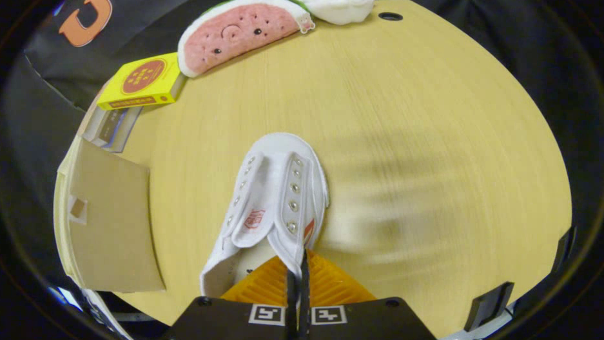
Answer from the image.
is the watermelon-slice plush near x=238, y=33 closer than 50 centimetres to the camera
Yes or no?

yes

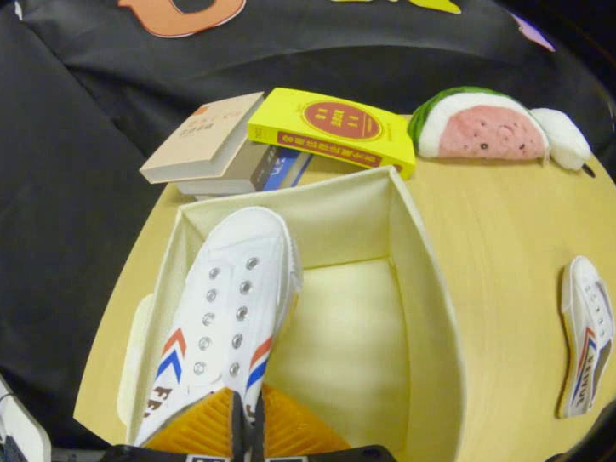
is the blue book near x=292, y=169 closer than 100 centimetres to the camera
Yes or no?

yes

